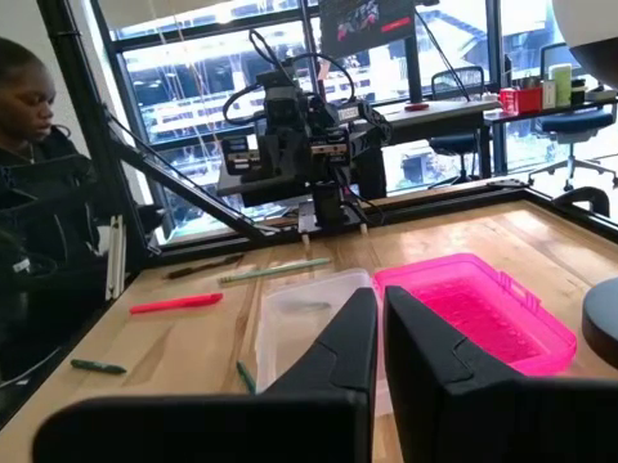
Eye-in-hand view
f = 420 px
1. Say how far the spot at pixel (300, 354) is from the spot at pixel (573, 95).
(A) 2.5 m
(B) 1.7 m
(A)
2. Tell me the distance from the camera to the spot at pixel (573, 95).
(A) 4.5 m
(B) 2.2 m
(B)
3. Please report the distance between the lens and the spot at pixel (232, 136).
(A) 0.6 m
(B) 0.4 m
(A)
